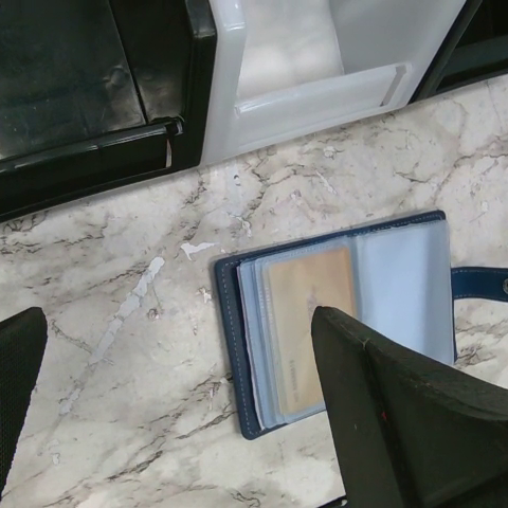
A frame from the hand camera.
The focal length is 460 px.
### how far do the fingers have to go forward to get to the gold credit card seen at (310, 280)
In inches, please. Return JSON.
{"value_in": 2.8}

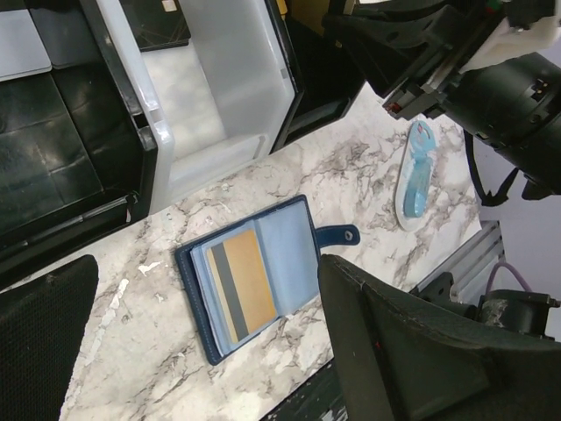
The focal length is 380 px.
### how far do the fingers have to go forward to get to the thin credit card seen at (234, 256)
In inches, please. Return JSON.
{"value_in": 3.9}

